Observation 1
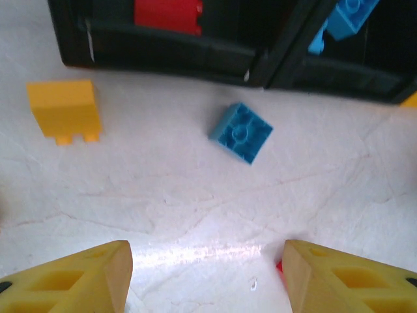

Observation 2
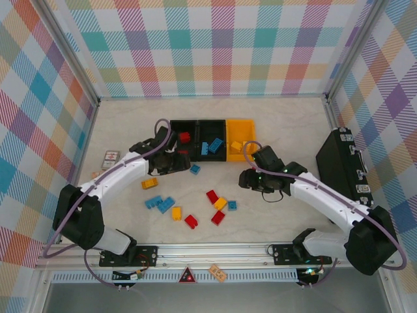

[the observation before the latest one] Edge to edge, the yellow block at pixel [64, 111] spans 0.032 m.
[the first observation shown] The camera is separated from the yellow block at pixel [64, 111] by 0.136 m.
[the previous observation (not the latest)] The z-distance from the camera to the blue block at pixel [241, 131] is 0.188 m.
